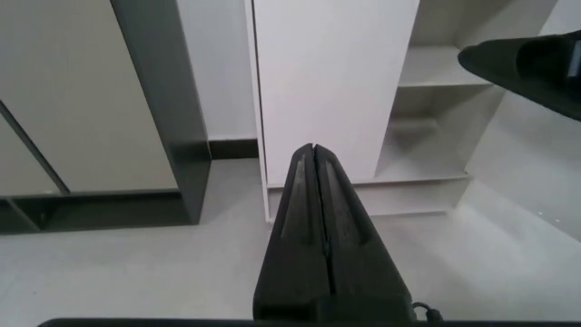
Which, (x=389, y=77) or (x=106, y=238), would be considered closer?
(x=389, y=77)

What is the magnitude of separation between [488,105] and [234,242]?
0.633 m

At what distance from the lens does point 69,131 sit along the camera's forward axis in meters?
0.542

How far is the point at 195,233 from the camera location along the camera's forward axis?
735mm

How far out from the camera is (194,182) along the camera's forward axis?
74.9 centimetres

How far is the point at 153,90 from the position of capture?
0.526 m

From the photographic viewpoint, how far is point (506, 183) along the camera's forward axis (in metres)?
0.608

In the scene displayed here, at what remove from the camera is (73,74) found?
47.5cm

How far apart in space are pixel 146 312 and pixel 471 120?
0.804 m

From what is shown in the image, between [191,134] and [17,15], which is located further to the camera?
[191,134]

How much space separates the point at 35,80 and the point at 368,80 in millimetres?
551

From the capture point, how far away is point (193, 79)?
0.775m

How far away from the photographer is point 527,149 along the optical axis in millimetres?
549

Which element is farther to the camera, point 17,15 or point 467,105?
point 467,105

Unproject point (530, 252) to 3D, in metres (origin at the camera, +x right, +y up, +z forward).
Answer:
(0.573, -0.202, 0.698)

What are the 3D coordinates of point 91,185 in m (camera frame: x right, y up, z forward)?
(-0.427, -0.038, 0.631)

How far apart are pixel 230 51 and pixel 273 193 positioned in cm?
37.0

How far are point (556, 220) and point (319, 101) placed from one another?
502mm

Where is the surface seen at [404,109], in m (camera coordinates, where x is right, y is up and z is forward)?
(0.324, 0.166, 0.835)

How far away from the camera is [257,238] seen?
2.368 feet

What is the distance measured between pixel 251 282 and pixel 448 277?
17.16 inches
